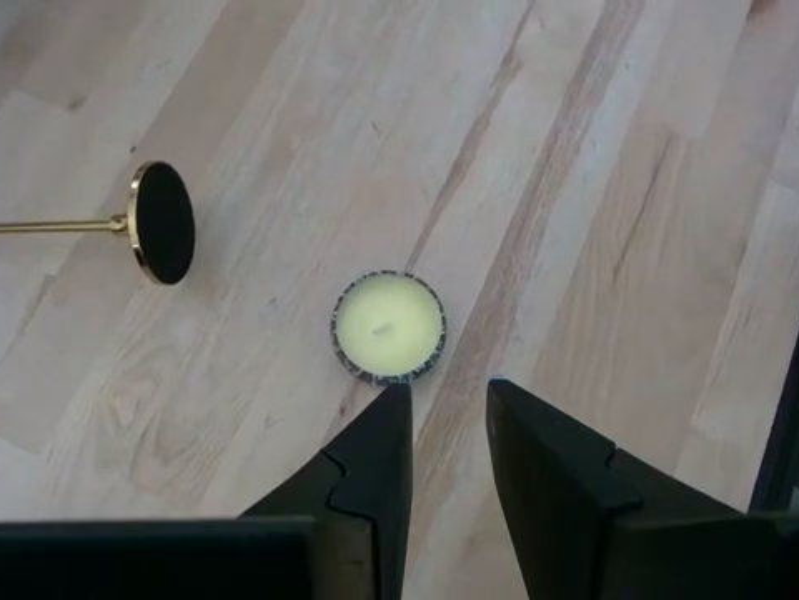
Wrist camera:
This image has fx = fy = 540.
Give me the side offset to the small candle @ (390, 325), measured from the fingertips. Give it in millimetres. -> 14 millimeters to the left
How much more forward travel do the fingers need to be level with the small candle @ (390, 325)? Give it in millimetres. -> 172 millimeters
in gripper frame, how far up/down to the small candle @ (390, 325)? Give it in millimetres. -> 53 millimeters down
